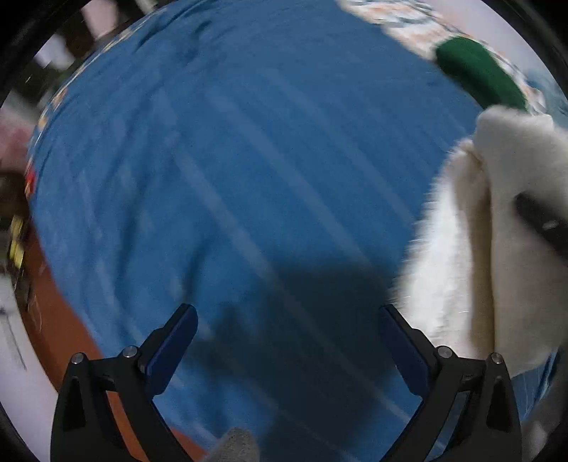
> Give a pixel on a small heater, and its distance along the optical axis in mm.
I can't answer that: there isn't a small heater in the photo.
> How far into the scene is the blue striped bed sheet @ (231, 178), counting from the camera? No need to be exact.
Close to 149mm.
